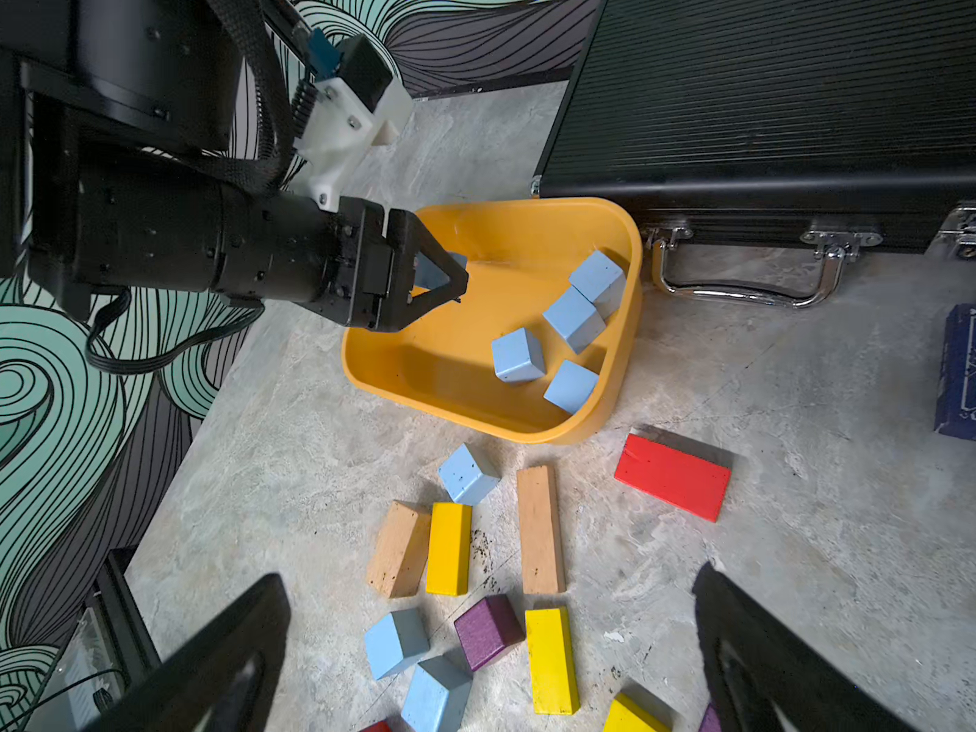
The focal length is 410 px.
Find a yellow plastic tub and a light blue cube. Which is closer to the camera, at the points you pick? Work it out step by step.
Yellow plastic tub: at (526, 242), depth: about 34.6 cm
Light blue cube: at (440, 684), depth: about 25.9 cm
Compare the depths: 25.9 < 34.6
Closer to the camera: light blue cube
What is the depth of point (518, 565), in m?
0.290
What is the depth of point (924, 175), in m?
0.191
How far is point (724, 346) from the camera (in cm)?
27.0
